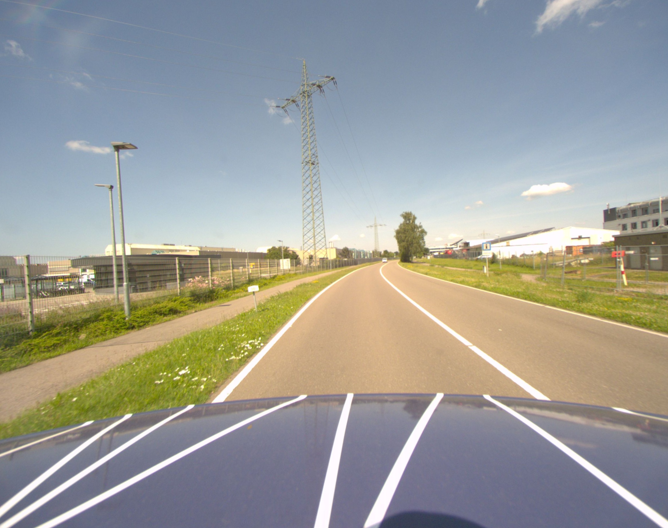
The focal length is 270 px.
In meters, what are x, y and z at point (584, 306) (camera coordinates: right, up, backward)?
(7.06, -1.19, -7.01)

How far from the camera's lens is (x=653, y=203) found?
200 feet

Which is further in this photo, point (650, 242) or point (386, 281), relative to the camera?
point (650, 242)

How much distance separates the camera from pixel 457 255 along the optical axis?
76836 millimetres

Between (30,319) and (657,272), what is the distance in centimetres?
3404

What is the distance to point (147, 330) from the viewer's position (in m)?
8.16

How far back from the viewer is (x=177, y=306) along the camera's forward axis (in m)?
10.1

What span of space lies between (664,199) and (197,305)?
98.6 m

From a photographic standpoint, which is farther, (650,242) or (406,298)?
(650,242)

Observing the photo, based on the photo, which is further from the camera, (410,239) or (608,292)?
(410,239)

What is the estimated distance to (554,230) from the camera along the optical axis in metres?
62.3

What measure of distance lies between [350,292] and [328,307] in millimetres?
4316

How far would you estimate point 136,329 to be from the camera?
8.00 meters

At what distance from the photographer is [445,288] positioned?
44.0ft

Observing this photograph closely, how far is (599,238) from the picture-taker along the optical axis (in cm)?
5988

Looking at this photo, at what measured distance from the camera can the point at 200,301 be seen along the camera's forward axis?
12.7 metres

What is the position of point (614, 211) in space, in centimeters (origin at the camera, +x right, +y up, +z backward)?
(8337, 1571, -7307)

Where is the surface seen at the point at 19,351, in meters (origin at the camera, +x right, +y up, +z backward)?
(-6.30, -1.77, -5.81)

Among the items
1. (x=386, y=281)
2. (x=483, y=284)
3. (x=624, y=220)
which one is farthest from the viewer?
(x=624, y=220)

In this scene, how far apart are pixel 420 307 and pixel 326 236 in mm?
51853

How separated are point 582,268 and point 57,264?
38821mm

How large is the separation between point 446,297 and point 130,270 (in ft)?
36.9

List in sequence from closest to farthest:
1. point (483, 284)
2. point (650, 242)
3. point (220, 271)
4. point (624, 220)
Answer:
point (483, 284)
point (220, 271)
point (650, 242)
point (624, 220)
